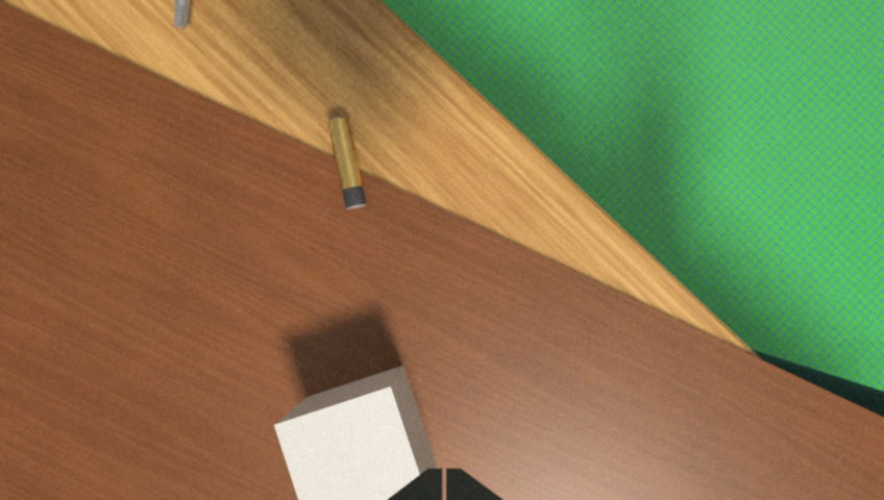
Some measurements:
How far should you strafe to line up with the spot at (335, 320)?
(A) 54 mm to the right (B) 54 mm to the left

B

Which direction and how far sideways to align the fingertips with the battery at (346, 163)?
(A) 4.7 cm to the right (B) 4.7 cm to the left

B

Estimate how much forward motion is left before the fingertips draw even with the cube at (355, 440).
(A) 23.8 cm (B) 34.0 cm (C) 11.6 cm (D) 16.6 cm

C

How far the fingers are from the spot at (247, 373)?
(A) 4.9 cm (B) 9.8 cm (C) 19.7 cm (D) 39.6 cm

C

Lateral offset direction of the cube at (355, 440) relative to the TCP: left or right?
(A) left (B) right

A

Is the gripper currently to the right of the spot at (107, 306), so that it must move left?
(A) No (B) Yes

B

